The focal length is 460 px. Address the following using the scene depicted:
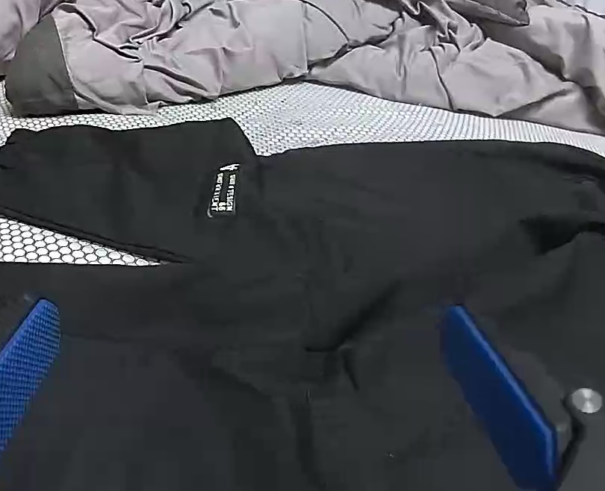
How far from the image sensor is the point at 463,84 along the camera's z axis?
730 mm

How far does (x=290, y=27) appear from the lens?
0.726 m

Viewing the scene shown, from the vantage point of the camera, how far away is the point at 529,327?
277mm

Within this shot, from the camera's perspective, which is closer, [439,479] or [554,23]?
[439,479]

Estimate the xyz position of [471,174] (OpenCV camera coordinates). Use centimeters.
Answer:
(18.6, -7.2, 48.2)

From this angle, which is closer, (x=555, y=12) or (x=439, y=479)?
(x=439, y=479)

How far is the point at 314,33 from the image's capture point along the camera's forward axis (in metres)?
0.740

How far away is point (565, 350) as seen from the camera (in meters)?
0.260

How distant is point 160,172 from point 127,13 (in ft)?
1.417

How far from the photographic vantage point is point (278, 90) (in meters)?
0.710

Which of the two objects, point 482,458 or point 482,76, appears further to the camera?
point 482,76

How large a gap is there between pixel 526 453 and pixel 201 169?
41.2cm

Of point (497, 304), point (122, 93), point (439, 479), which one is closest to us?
point (439, 479)

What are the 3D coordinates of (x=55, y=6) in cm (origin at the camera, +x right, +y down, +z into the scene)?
(-45.9, -44.0, 69.7)

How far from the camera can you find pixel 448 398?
0.783 ft

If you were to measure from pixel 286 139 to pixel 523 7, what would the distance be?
0.623 m

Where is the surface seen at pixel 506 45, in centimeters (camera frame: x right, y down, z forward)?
(41.7, -37.8, 80.0)

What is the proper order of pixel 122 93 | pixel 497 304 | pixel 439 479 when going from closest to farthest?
pixel 439 479 → pixel 497 304 → pixel 122 93

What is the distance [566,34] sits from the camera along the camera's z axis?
71.4 centimetres

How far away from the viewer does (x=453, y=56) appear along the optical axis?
0.743 metres

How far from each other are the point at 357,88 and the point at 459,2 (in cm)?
31.7

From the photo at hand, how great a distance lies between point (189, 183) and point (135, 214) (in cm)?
6.4

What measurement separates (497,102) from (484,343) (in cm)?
74.2
